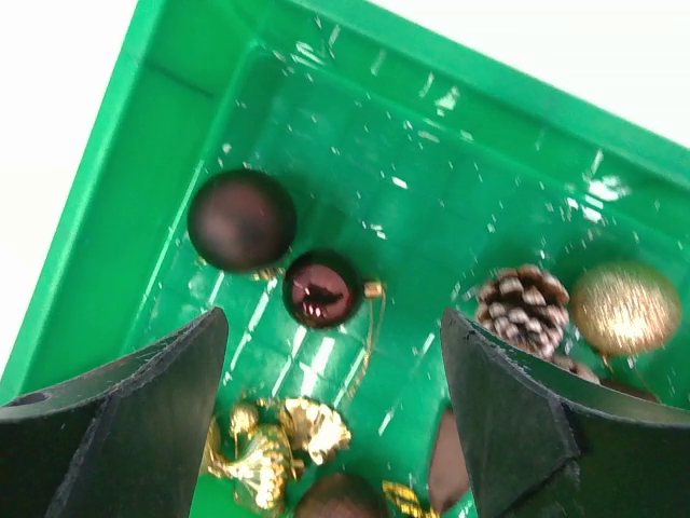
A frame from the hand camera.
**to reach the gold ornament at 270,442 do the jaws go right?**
no

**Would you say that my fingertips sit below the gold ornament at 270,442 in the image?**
No.

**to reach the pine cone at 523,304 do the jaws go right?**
yes

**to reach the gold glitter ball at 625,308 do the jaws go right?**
yes

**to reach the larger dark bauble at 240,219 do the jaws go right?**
no

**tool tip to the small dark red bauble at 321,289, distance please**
30 mm in a straight line.

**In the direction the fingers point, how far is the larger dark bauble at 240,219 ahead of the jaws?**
Around 41 mm to go.

